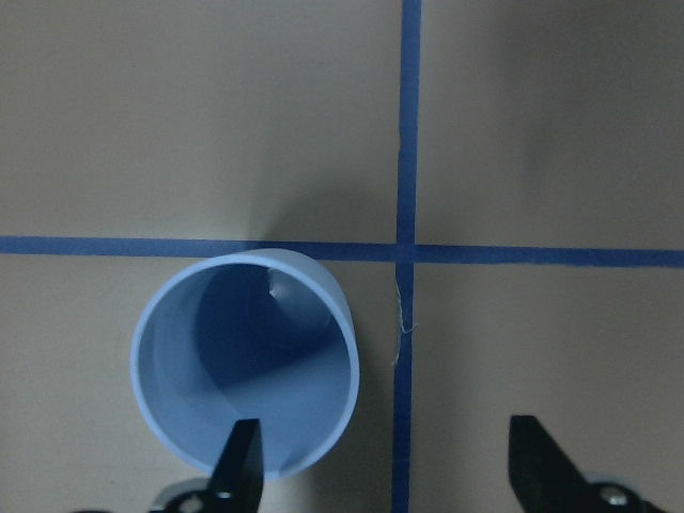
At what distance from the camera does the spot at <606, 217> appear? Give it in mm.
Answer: 262 mm
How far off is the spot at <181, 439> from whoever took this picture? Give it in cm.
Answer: 17.1 cm
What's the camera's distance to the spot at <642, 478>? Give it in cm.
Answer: 27.8 cm
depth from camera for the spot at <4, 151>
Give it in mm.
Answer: 266 mm
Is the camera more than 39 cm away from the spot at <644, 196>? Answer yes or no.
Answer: no
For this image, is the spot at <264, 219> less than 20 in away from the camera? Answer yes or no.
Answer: yes
